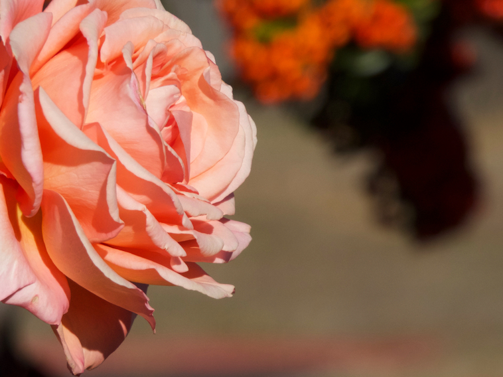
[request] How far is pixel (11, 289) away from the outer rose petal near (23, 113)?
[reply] Just about 1.7 inches.
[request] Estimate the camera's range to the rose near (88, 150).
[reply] Depth: 8.3 inches.
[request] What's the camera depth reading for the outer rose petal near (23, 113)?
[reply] 8.0 inches from the camera.
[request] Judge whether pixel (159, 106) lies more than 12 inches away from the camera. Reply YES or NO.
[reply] NO
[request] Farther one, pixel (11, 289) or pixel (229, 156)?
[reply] Pixel (229, 156) is the more distant one.
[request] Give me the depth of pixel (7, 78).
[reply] It's 8.6 inches away.
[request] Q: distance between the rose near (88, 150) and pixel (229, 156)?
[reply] About 2.3 inches, straight-line.
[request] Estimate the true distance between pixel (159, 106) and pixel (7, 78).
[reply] They're about 1.8 inches apart.
